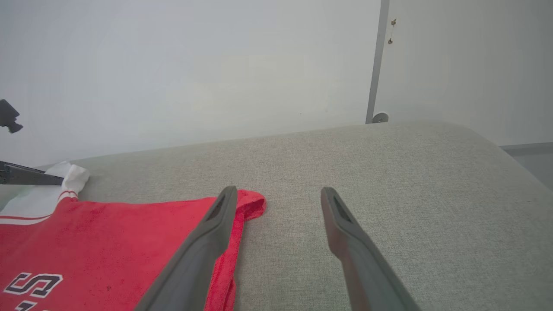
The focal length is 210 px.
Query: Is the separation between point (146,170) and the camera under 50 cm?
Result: yep
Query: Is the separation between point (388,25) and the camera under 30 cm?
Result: nope
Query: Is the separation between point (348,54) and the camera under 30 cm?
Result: nope
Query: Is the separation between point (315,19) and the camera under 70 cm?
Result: yep
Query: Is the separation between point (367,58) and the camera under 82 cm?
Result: yep
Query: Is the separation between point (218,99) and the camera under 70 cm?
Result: yep
